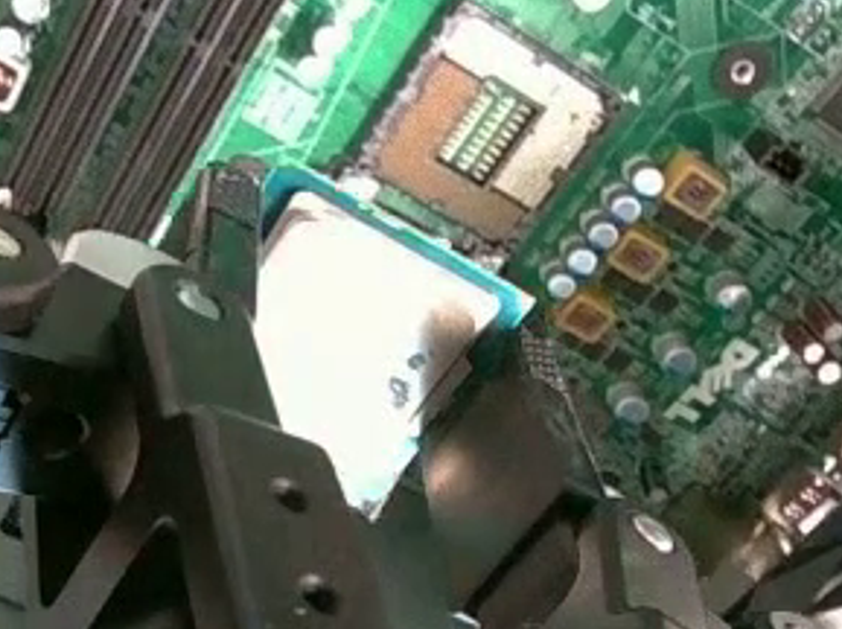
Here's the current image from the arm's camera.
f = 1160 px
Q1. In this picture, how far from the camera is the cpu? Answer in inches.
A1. 6 in

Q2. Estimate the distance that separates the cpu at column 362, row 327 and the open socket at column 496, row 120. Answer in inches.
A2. 4 in

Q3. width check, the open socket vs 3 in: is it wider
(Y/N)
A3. N

